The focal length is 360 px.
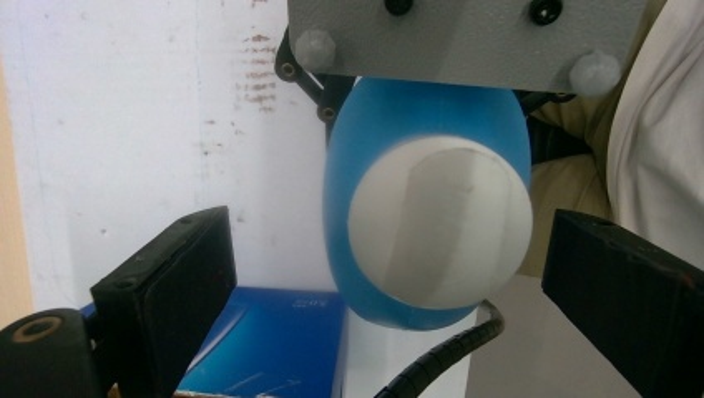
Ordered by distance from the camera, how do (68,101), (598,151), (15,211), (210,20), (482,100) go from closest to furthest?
(482,100)
(210,20)
(68,101)
(15,211)
(598,151)

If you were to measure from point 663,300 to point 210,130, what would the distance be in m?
0.370

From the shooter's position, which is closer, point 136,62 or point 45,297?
point 136,62

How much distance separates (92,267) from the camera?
1.319 ft

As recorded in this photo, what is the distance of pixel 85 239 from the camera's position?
39.6cm

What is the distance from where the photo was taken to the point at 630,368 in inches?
2.86

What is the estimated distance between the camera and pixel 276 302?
14.21 inches

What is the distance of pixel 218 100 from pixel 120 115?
0.345ft

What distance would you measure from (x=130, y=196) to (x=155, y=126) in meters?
0.081

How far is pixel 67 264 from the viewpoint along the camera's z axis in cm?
40.3

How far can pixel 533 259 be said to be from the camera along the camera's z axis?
1.576 feet

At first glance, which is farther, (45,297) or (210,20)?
(45,297)

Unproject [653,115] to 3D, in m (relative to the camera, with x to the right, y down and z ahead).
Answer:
(0.328, -0.092, 0.390)

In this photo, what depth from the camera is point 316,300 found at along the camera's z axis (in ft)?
1.202

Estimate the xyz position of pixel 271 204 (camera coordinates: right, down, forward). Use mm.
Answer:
(-84, 5, 374)

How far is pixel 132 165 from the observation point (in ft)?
1.232

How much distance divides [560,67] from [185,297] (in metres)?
0.087

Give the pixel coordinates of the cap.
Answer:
[440,221]

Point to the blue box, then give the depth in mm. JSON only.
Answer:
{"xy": [268, 340], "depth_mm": 296}
